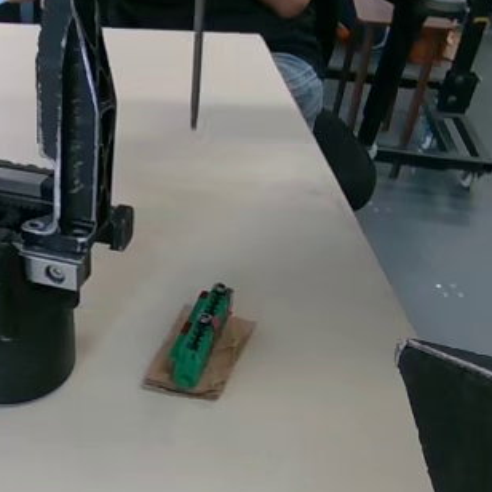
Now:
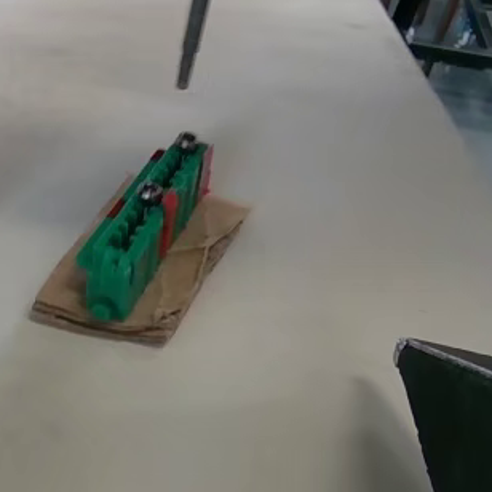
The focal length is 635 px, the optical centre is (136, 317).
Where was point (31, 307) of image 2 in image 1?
[142, 382]
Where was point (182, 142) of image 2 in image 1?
[218, 288]
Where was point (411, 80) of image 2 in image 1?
[353, 231]
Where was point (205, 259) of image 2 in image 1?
[234, 353]
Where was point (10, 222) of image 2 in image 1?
[120, 336]
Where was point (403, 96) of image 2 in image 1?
[347, 243]
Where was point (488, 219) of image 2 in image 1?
[396, 323]
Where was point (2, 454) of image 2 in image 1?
[144, 454]
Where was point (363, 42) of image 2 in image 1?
[321, 204]
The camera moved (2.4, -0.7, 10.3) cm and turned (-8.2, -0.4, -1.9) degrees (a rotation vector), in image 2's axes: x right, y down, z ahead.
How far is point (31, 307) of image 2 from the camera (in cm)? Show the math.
Match in image 1: (142, 382)
Lens distortion: small
With the camera's turn undone = (142, 382) rotated by (8.2, 0.4, 1.9) degrees = (146, 291)
Parallax in x = 146 - 31 = 115 px
Pixels from centre = 146 - 136 = 10 px
Depth = (focal length × move right - pixels from centre × move ahead) / parallax = (635 × 2.4 - 10 × 10.3) / 115 = (1524 - 103) / 115 = 1421 / 115 = 12.4 cm
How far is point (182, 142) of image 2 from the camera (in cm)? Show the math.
Match in image 1: (218, 288)
Lens distortion: small
With the camera's turn undone = (218, 288) rotated by (8.2, 0.4, 1.9) degrees = (226, 199)
Parallax in y = 199 - 142 = 57 px
Pixels from centre = 199 - 317 = -118 px
Depth = (focal length × move down - pixels from centre × move ahead) / parallax = (635 × (-0.7) - (-118) × 10.3) / 57 = (-444.5 - (-1215.4)) / 57 = 770.9 / 57 = 13.5 cm
